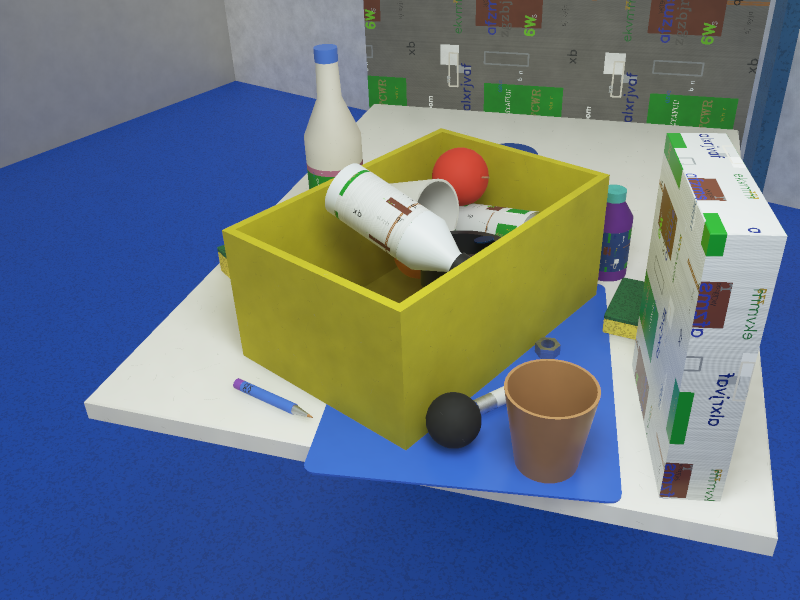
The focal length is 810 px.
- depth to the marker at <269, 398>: 0.90 m.
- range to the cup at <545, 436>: 0.74 m.
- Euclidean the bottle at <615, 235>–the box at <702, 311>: 0.42 m.
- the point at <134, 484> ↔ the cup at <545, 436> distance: 1.53 m.
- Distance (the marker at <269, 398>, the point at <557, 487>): 0.32 m.
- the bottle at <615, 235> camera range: 1.06 m.
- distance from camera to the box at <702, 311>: 0.65 m.
